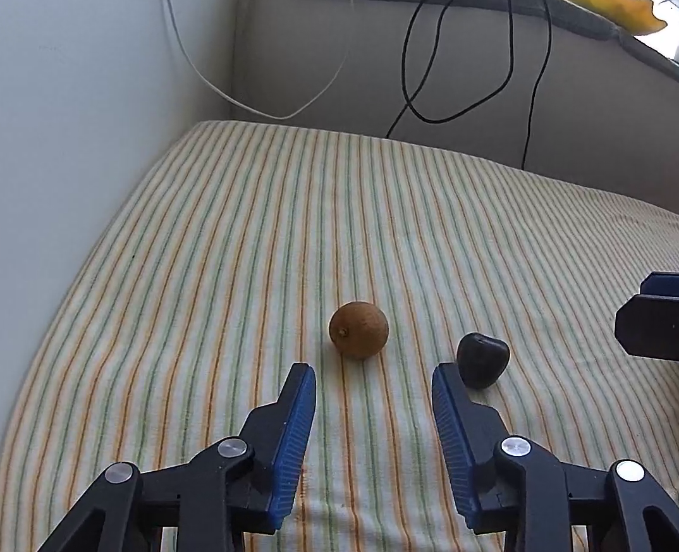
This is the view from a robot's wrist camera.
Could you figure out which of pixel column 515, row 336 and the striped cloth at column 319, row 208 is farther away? the striped cloth at column 319, row 208
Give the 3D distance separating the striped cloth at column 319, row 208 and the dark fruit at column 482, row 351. roughly 13.7 cm
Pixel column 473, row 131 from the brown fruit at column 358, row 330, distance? roughly 38.5 cm
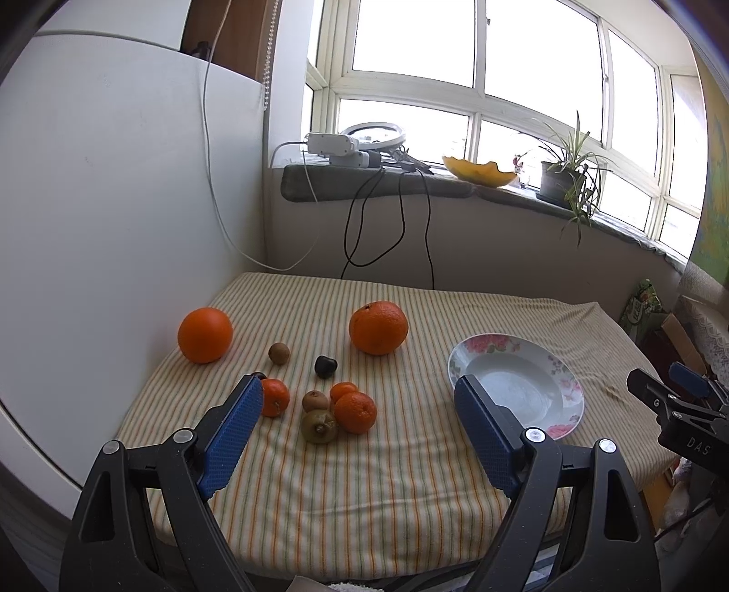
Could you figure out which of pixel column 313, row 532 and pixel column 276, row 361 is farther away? pixel column 276, row 361
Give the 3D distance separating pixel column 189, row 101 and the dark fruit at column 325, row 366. roughly 38.5 cm
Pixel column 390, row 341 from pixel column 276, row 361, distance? roughly 13.5 cm
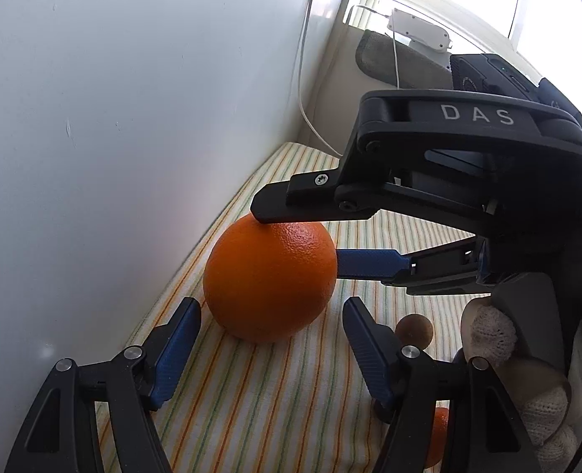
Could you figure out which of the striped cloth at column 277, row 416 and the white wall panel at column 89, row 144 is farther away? the striped cloth
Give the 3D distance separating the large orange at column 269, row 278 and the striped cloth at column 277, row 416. roughly 7.1 cm
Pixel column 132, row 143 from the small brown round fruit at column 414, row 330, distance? roughly 17.2 cm
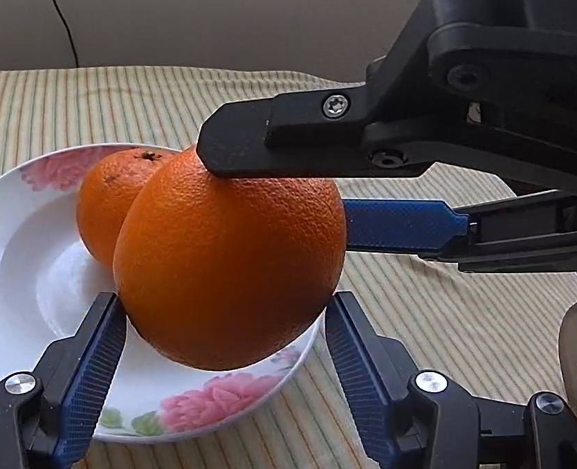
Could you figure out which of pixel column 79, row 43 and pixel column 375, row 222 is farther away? pixel column 79, row 43
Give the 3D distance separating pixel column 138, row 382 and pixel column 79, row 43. roughly 45.1 cm
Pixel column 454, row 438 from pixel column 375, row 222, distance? roughly 8.9 cm
